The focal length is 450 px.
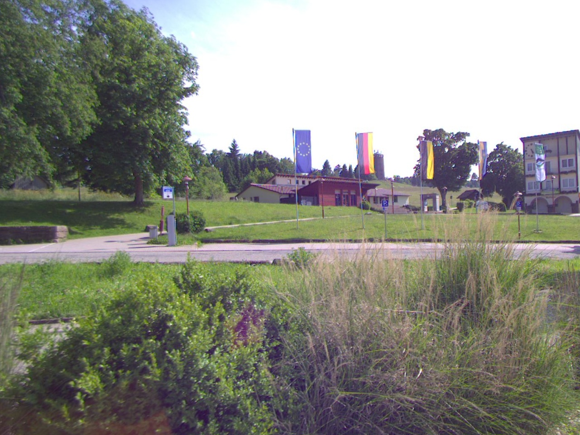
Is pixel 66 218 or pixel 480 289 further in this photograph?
pixel 66 218

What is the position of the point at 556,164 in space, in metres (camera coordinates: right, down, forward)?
(42.23, -8.02, 66.26)

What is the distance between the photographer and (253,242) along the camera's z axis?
2636 cm

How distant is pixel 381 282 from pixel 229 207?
1619 inches

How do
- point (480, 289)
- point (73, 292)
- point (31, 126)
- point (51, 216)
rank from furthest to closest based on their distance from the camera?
1. point (51, 216)
2. point (31, 126)
3. point (73, 292)
4. point (480, 289)

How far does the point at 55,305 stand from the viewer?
22.8 ft

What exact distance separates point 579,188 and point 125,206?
67302 millimetres

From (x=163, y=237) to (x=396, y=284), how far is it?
77.5 feet

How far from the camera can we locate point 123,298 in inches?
295

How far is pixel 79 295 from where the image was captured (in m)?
7.45

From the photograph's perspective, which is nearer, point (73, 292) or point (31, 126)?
point (73, 292)

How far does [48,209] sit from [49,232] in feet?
22.4

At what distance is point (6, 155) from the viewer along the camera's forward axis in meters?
23.8

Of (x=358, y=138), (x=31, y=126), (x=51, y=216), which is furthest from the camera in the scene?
(x=358, y=138)

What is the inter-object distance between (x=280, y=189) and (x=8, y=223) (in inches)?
2094

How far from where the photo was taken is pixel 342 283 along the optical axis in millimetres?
3071

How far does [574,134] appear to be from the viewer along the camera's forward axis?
65484 mm

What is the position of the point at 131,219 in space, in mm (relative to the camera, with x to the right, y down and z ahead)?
(-11301, 146, 33999)

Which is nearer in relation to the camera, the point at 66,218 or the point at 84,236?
the point at 84,236

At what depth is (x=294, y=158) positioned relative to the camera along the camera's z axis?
3297cm

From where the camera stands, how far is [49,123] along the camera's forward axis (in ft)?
92.3

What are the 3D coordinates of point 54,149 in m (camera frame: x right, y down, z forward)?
(-17.13, -4.80, 35.23)

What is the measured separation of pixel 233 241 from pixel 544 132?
61.5 meters
